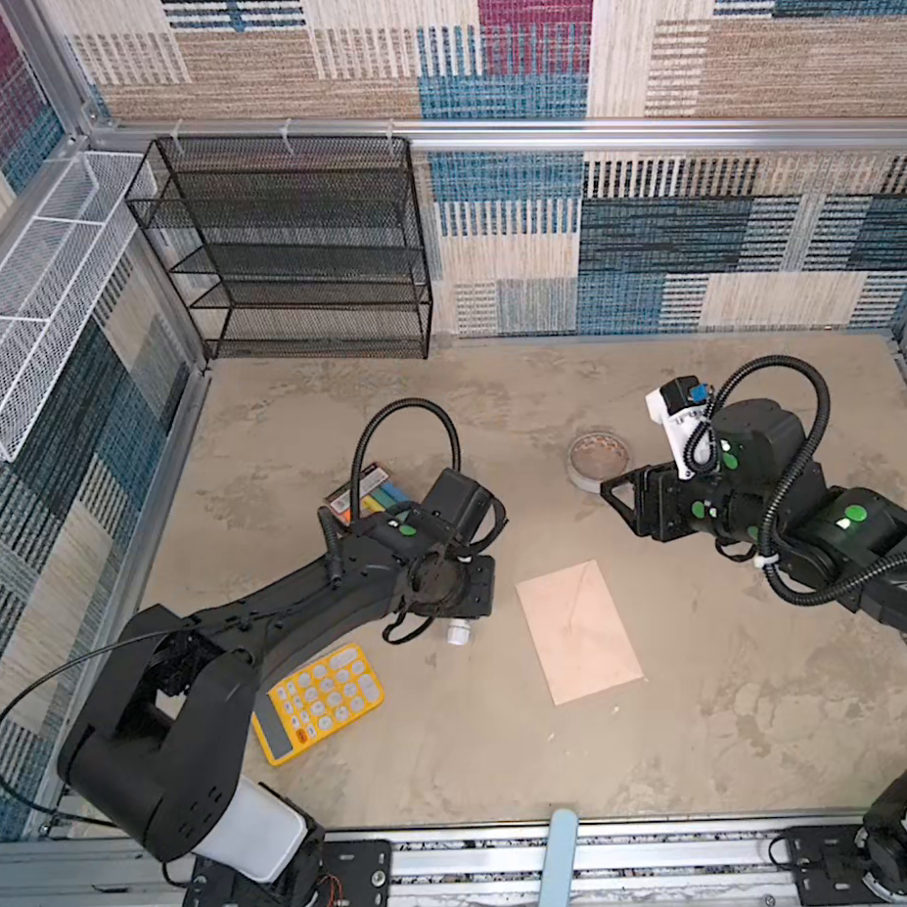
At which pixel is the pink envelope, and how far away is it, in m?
(581, 639), 0.901 m
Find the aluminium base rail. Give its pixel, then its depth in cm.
(653, 899), 74.1 cm
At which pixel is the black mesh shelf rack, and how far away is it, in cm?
(288, 246), 111.3 cm
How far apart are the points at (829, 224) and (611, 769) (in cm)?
81.5
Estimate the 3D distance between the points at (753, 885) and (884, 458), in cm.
60.2
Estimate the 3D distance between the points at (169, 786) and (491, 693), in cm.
47.7
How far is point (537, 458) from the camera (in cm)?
108.3
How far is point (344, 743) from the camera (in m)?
0.84
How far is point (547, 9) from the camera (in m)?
0.85
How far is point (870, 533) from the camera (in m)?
0.54
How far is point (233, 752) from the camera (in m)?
0.46
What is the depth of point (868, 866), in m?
0.73
